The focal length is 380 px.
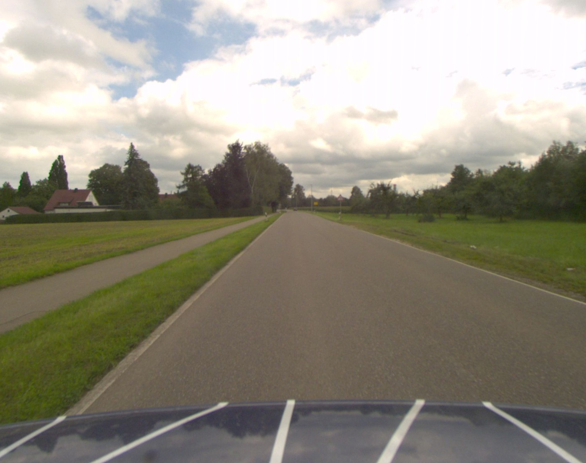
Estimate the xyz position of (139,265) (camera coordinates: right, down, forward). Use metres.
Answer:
(-5.66, 1.22, 14.13)

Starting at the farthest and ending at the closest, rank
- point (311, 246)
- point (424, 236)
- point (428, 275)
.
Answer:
1. point (424, 236)
2. point (311, 246)
3. point (428, 275)

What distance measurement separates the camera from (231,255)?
40.2 ft

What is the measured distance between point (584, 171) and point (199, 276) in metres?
54.8

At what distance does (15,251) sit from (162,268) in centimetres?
1802

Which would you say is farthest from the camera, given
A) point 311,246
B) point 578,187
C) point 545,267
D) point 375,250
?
point 578,187

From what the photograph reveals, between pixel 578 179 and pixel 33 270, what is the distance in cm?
5645

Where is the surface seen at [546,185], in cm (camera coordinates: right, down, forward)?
(3889, -708, 5847)

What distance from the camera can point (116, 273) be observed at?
12331mm

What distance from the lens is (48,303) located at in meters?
8.62

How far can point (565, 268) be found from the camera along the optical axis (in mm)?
9823

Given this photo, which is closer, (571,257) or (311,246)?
(571,257)

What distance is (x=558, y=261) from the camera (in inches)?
424

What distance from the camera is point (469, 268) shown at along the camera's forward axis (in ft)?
34.4

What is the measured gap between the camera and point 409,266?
35.0 feet

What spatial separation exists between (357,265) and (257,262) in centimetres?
296

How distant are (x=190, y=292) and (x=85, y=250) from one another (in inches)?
703

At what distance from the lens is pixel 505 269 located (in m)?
10.3

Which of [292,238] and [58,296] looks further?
[292,238]

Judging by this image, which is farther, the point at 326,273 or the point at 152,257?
the point at 152,257

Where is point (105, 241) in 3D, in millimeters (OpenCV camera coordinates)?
(-14303, 741, 29264)

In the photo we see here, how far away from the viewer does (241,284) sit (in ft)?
27.2

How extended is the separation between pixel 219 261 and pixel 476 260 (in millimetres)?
7872
